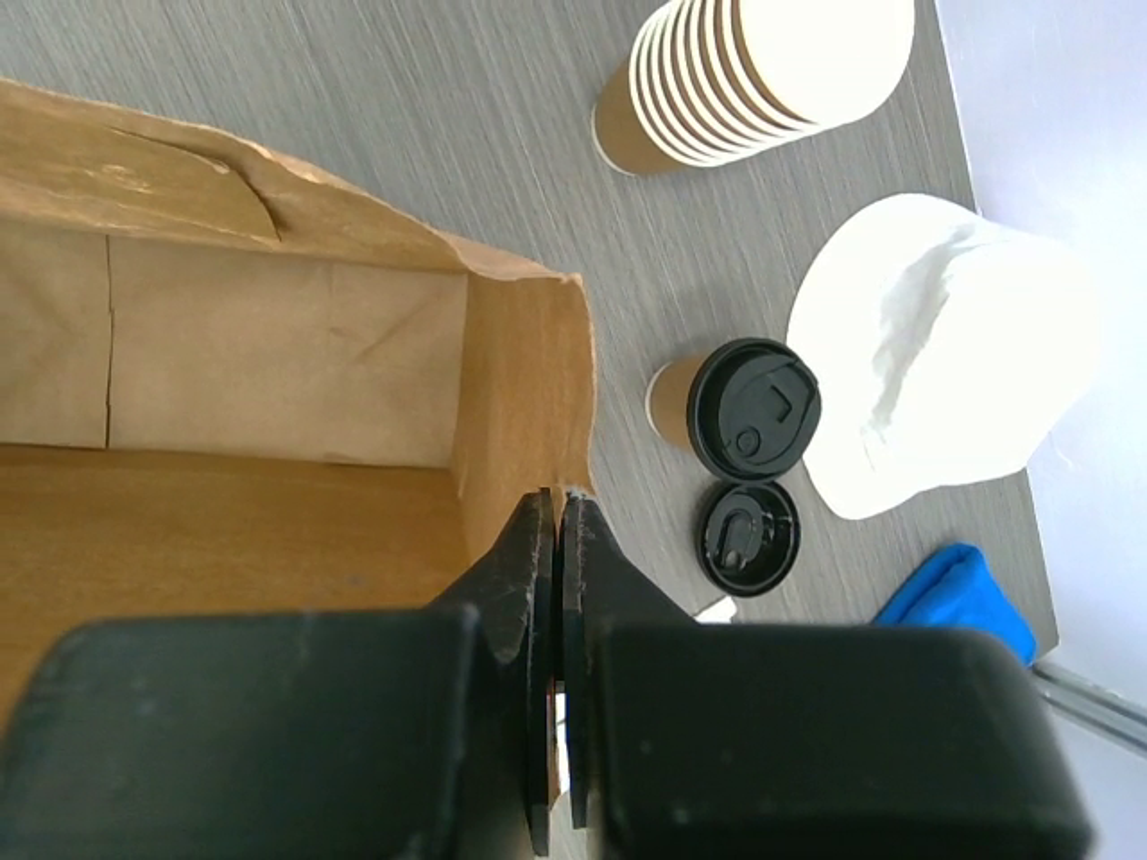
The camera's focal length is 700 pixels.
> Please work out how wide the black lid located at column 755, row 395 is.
About 0.081 m.
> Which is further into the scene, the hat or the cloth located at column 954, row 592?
The cloth.
